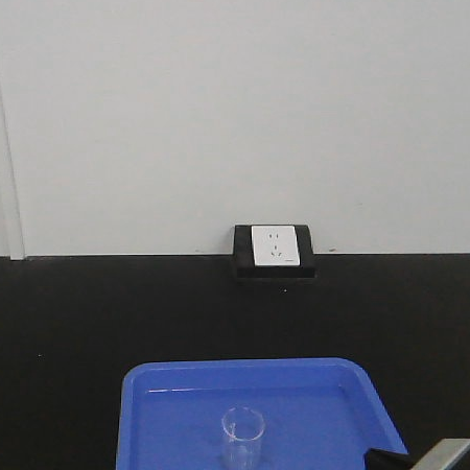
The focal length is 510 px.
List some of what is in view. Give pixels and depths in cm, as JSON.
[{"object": "black socket mounting box", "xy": [261, 252], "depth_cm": 96.9}]
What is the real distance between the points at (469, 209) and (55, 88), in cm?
82.8
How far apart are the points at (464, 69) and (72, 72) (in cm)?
68.8
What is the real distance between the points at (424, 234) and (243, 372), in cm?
55.2
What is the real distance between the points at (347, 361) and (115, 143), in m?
0.544
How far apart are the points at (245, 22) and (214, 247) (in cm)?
43.0
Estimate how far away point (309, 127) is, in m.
0.944
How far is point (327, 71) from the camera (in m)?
0.907
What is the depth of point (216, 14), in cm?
86.2
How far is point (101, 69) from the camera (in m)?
0.895
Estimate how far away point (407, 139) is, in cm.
96.7
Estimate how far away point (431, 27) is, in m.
0.879
